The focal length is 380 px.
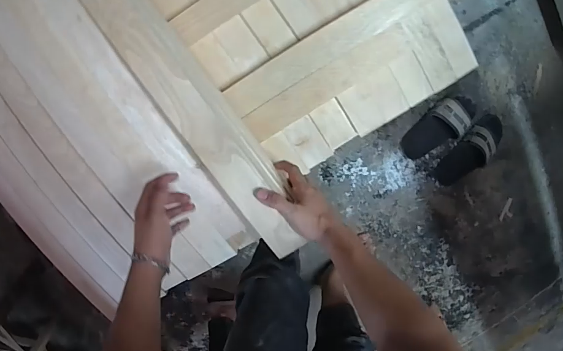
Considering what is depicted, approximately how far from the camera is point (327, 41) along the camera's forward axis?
618 millimetres

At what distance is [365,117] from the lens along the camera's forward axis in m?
0.69

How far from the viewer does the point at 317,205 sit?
0.55m

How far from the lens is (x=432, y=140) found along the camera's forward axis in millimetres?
1048

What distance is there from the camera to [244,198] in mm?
547

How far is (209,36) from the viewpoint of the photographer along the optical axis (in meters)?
0.62

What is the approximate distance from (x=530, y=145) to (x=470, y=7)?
1.638 feet

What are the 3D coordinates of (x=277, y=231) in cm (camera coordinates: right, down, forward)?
(-0.6, 8.5, 56.7)

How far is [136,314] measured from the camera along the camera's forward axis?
14.97 inches

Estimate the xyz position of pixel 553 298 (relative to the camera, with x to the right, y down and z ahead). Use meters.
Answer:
(1.261, 0.560, 1.334)

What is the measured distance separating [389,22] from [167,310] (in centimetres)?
122.0

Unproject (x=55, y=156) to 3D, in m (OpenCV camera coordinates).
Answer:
(-0.384, -0.032, 0.562)

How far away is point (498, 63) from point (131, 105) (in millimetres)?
1001

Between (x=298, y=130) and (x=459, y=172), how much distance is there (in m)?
0.67

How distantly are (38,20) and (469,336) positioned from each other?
70.03 inches

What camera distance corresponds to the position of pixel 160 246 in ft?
1.48

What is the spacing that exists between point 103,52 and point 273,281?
0.49 m

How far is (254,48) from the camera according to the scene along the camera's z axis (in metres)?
0.63
